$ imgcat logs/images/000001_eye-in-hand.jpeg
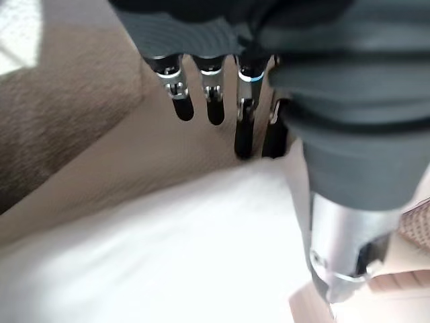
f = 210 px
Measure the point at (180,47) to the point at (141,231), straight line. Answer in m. 0.105 m
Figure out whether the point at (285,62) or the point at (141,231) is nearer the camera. The point at (285,62)
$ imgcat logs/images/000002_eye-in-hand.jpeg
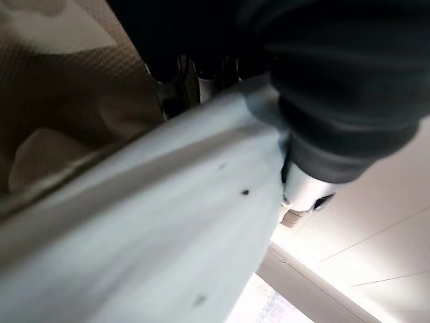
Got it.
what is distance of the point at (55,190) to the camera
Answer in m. 0.087 m
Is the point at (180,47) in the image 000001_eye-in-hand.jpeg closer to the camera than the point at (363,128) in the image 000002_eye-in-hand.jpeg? No
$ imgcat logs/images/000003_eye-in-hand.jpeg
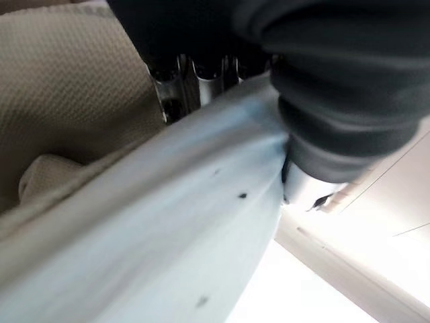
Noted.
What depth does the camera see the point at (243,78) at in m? 0.110 m
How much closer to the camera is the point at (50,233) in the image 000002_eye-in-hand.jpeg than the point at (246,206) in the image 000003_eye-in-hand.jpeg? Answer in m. 0.034 m
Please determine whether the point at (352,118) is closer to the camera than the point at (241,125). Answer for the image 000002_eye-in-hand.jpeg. Yes
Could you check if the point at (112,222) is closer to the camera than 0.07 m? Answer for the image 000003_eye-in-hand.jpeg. No
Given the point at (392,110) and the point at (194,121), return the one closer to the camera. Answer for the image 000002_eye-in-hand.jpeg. The point at (392,110)
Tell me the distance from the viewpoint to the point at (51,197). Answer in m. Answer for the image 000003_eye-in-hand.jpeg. 0.088 m
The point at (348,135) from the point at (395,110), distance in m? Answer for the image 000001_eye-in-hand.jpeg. 0.014 m
